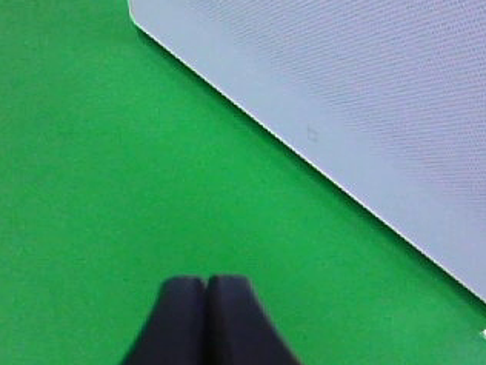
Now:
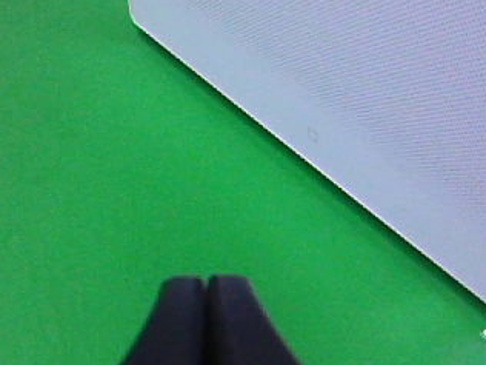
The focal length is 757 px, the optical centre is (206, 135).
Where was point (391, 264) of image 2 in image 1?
[390, 264]
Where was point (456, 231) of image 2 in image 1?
[455, 232]
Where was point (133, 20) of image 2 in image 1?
[132, 21]
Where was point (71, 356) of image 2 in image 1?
[70, 356]
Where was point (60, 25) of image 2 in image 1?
[60, 25]
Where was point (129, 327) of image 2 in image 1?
[129, 327]
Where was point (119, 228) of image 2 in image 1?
[118, 228]
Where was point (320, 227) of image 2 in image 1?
[320, 227]
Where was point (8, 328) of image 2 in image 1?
[7, 328]
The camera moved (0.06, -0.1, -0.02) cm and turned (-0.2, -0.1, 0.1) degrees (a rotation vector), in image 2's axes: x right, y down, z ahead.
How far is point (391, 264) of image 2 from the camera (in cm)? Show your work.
In image 1: (390, 264)
Lens distortion: small
Without the rotation = (390, 264) rotated by (0.2, 0.1, -0.1) degrees = (392, 261)
Shift in y = 261 - 264 = -3 px, too small to triangulate
Depth ≈ 41.0 cm
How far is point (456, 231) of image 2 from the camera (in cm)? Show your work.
In image 1: (455, 232)
Lens distortion: small
Without the rotation = (455, 232) rotated by (0.2, 0.1, -0.1) degrees = (457, 229)
Shift in y = 229 - 231 = -2 px, too small to triangulate
Depth ≈ 37.2 cm
